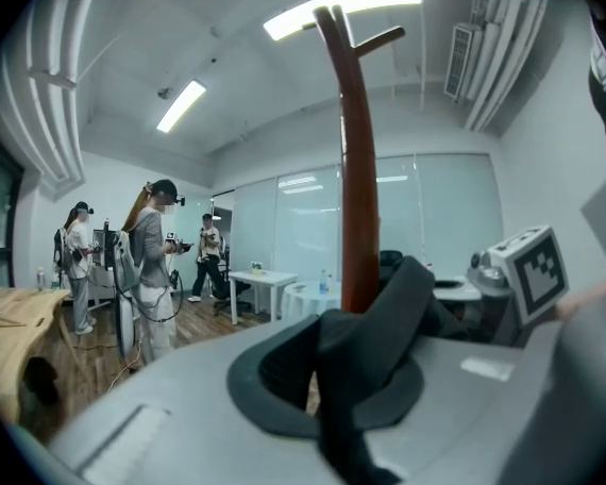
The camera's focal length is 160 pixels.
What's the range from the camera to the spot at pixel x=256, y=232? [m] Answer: Estimated at 2.90m.
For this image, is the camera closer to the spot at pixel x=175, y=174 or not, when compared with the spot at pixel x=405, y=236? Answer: no
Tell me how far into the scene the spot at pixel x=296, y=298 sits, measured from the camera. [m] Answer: 1.44m, roughly.
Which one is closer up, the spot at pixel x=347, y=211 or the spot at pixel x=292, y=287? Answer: It's the spot at pixel x=347, y=211.
